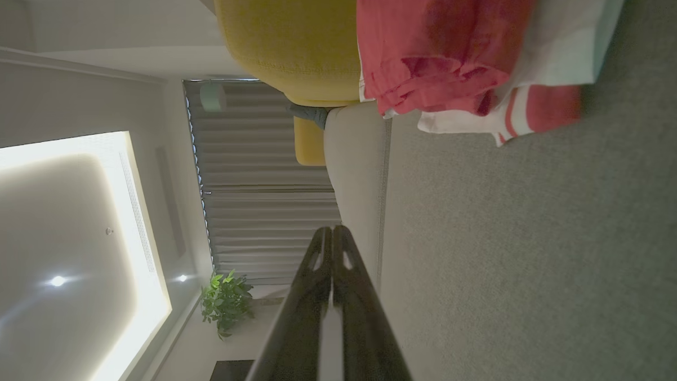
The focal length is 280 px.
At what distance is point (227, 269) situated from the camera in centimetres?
423.4

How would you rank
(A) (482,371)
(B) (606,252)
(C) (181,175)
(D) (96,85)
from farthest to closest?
(C) (181,175)
(D) (96,85)
(A) (482,371)
(B) (606,252)

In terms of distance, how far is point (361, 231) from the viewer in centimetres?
77.6

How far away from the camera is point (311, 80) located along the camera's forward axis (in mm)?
561

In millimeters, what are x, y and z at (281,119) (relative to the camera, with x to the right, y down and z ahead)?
(-755, -945, 3764)

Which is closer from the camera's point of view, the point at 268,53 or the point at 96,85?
the point at 268,53

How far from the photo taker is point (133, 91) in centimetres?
297.3

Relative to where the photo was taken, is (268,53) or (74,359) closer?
(268,53)

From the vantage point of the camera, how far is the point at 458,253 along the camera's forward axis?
0.21m

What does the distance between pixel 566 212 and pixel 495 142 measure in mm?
61

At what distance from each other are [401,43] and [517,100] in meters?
0.07

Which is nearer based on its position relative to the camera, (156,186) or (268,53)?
(268,53)

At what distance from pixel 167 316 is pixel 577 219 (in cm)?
406.7

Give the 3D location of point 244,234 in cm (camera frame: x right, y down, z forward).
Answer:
(-142.8, 67.0, 412.2)

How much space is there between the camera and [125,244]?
8.983 ft

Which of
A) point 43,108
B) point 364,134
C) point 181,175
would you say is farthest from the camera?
point 181,175

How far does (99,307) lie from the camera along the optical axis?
2330mm

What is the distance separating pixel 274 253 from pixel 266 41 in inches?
158.69

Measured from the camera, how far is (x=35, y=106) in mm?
1859

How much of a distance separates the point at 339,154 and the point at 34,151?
2.21 metres

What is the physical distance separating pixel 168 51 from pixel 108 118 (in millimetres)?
1354

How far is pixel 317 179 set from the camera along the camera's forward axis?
13.154ft

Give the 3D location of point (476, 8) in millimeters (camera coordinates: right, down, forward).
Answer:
(64, -84, 134)
